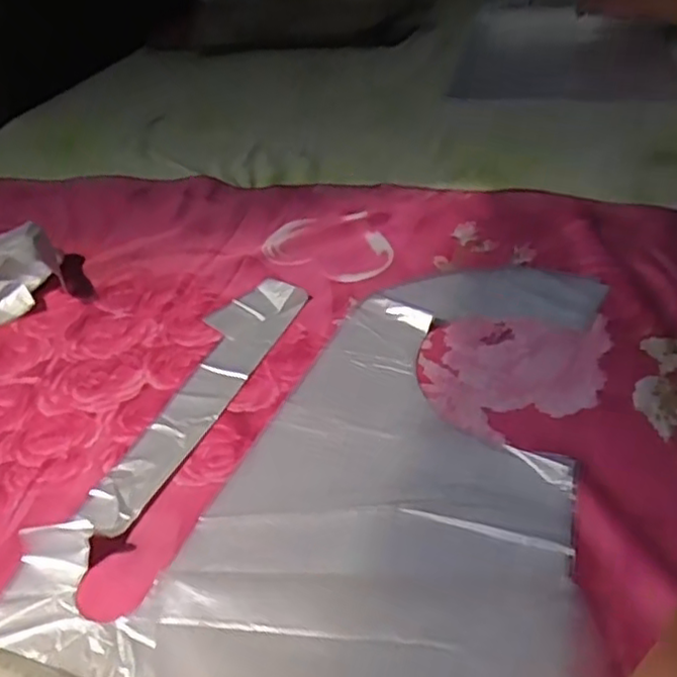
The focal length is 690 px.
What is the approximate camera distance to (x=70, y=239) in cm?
70.5

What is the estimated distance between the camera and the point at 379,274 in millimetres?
599

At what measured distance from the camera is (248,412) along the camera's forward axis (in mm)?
485

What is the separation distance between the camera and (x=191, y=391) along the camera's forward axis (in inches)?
19.80

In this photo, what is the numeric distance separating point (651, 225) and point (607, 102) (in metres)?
0.339

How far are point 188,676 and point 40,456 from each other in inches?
8.44

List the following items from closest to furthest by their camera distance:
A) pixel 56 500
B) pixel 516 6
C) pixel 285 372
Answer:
1. pixel 56 500
2. pixel 285 372
3. pixel 516 6

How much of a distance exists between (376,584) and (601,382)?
0.710 ft

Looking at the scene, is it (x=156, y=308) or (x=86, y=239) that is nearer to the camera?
(x=156, y=308)

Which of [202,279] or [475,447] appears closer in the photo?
[475,447]

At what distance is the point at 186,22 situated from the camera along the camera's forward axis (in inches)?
50.07

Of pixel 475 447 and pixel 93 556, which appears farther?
pixel 475 447

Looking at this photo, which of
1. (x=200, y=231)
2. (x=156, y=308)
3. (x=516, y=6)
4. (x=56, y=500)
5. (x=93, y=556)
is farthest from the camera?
(x=516, y=6)

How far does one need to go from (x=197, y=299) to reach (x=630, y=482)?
1.216 feet

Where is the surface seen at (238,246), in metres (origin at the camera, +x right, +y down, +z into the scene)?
(-0.094, -0.088, 0.652)

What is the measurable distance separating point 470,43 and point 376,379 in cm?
70.3

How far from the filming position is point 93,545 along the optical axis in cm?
39.8

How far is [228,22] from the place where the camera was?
1228mm

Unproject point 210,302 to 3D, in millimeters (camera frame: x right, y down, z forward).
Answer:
(-110, -31, 591)

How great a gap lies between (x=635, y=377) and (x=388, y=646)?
0.260m

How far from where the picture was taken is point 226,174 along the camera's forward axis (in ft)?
2.479

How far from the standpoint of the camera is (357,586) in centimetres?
36.3

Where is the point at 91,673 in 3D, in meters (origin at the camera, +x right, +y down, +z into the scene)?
(-0.125, 0.170, 0.349)
